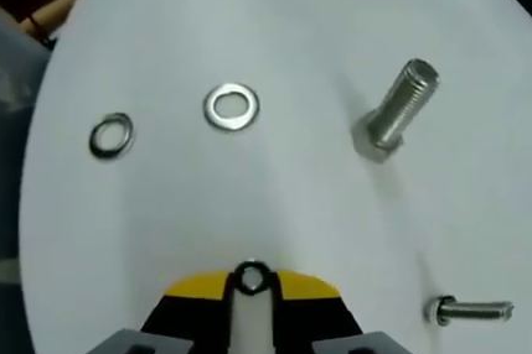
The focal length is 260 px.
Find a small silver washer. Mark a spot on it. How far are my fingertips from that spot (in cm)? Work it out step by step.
Where the fingertips would meet: at (250, 278), depth: about 12.5 cm
Small silver washer: at (230, 124), depth: about 15.6 cm
Forward = object depth - fingertip depth = 15.6 - 12.5 = 3.1 cm
Right of the fingertips: about -1.2 cm
Down from the fingertips: about -8.2 cm
Total distance = sqrt(forward^2 + right^2 + down^2) = sqrt(3.1^2 + (-1.2)^2 + (-8.2)^2) = 8.8 cm
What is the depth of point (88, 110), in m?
0.17
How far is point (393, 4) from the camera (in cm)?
22.4
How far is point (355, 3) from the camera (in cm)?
21.9
